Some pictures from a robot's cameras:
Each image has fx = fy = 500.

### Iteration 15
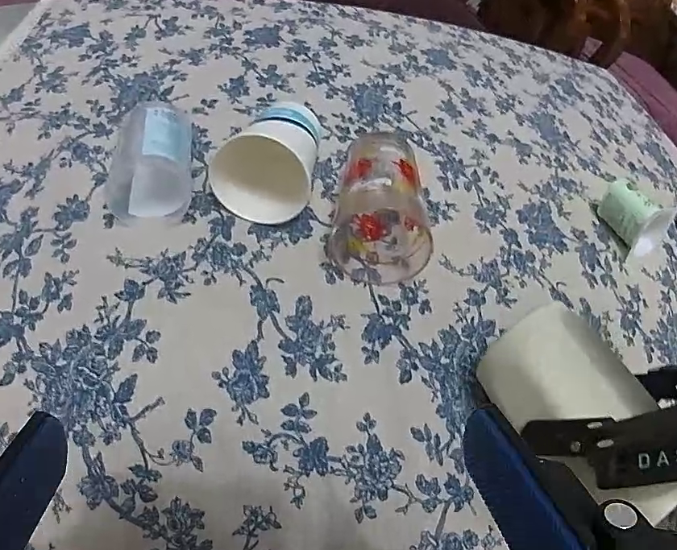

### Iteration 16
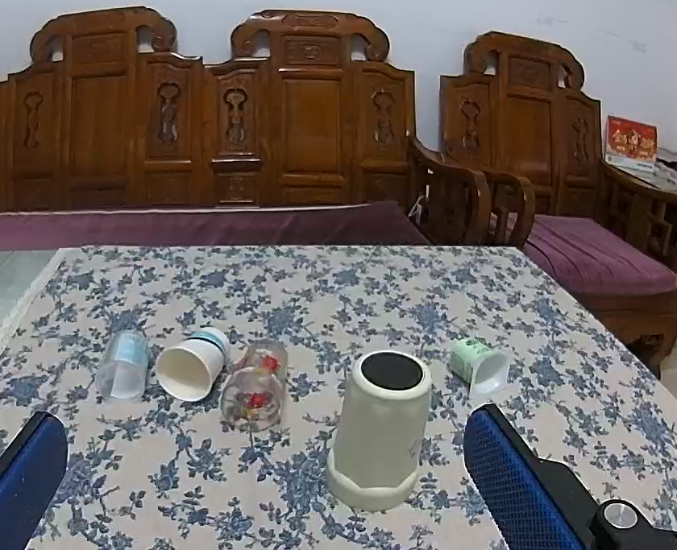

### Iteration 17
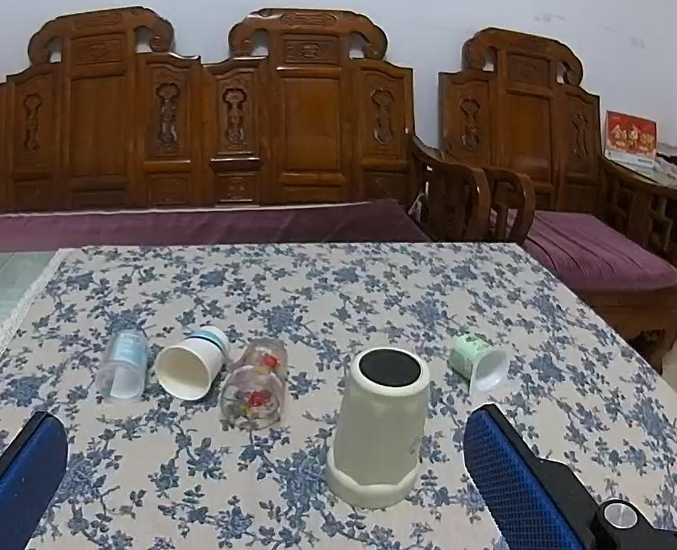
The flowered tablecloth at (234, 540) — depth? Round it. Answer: 38 centimetres
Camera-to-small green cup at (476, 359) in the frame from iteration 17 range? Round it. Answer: 58 centimetres
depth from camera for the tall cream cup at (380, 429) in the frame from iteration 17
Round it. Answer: 39 centimetres
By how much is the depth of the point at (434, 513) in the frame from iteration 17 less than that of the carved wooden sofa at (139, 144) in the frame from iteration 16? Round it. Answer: 106 centimetres
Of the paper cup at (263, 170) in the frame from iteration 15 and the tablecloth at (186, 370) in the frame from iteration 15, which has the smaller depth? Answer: the tablecloth
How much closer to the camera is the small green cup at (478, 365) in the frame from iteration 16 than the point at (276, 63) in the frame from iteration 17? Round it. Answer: 93 centimetres
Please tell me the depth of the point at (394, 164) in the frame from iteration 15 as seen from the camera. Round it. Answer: 33 centimetres
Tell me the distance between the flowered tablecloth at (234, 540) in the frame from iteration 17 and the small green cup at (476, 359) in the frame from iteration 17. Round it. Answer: 35 centimetres
